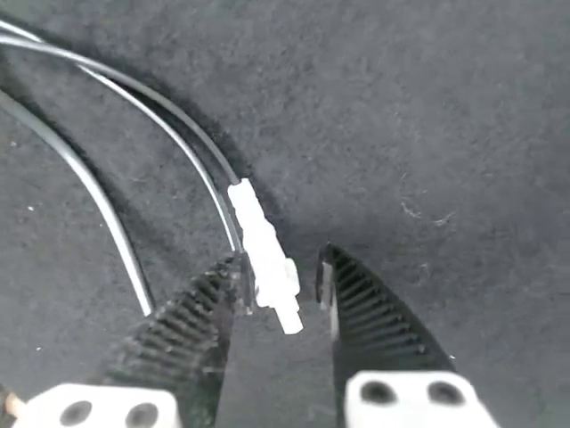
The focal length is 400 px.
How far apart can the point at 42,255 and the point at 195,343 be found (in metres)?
0.090

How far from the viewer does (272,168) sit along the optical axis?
131mm

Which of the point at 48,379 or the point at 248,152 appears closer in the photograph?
the point at 248,152

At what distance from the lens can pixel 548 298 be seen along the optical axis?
14.9cm

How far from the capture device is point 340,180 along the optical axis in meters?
0.131

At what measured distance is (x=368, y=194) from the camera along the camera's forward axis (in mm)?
133

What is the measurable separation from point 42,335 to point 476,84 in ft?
0.601

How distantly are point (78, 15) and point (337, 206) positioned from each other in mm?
95

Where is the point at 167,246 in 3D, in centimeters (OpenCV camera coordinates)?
(-4.0, 1.4, 14.5)

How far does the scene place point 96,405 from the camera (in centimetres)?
7.3

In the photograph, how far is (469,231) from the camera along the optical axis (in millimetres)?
138

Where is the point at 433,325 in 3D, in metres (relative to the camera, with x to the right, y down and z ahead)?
(0.059, 0.045, 0.156)

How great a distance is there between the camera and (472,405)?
0.072m

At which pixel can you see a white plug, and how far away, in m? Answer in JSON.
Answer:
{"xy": [264, 258], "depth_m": 0.125}

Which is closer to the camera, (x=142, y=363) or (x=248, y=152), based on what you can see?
(x=142, y=363)

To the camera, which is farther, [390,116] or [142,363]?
[390,116]

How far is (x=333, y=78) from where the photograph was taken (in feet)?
0.386
